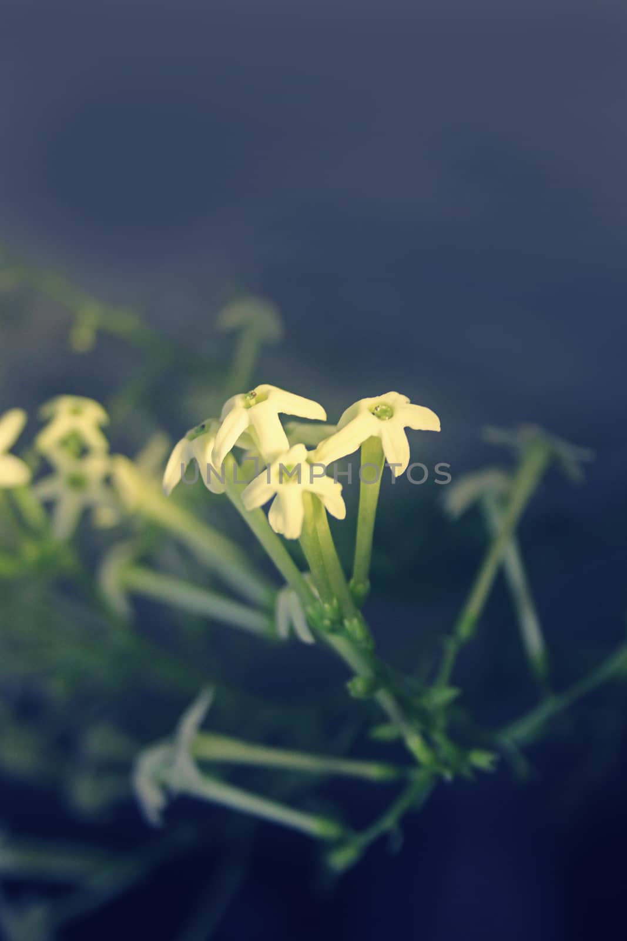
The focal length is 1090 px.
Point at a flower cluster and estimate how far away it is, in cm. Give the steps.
Location: (293, 451)
Edges: (166, 469), (438, 427)
Span in pixels = √((438 - 166)² + (469 - 427)²) = 275 px
Physical span ≈ 2.1 cm
Depth = focal length × physical span / span in pixels = 1090 × 2.1 / 275 = 8.3 cm
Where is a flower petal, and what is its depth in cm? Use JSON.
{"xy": [347, 439], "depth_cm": 8.1}
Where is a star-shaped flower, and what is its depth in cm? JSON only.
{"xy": [380, 426], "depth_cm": 8.2}
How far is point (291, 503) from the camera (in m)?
0.078
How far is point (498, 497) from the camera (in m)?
0.122
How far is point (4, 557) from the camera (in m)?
0.115
